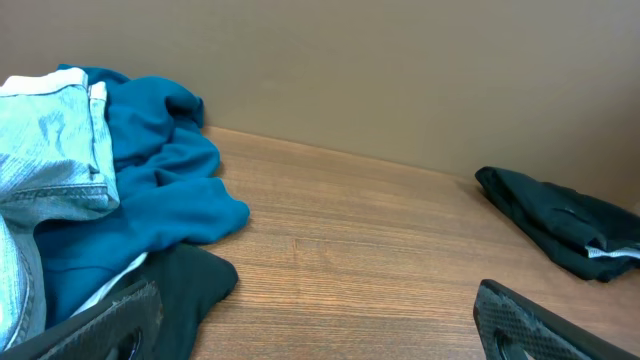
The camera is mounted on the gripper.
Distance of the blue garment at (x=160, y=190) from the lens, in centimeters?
I'd estimate 33.8 cm.
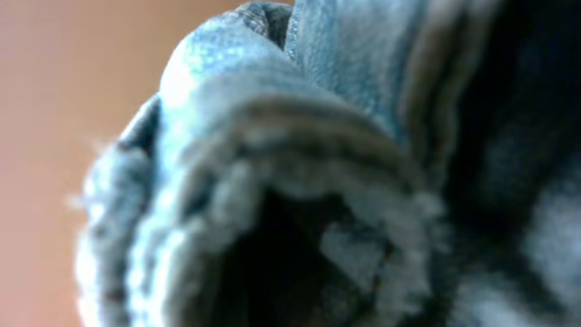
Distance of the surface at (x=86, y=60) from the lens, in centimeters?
I'd estimate 24.7 cm.
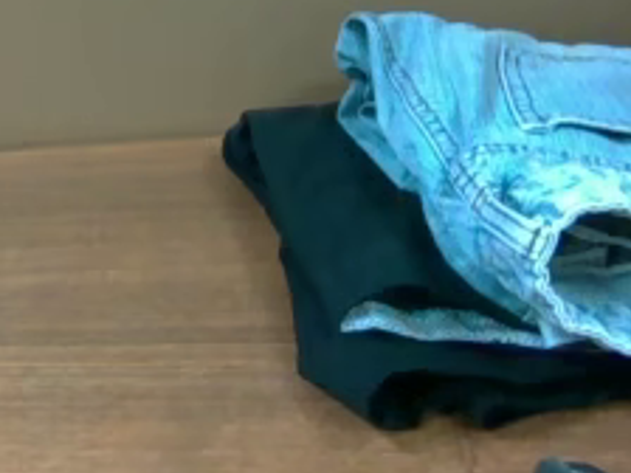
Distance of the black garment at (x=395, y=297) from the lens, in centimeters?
I'd estimate 39.1 cm.
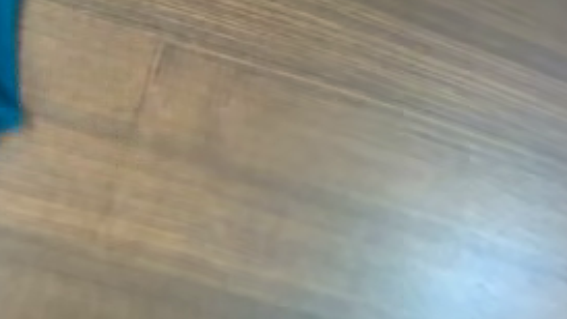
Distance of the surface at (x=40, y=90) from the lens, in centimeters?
I'd estimate 28.7 cm.
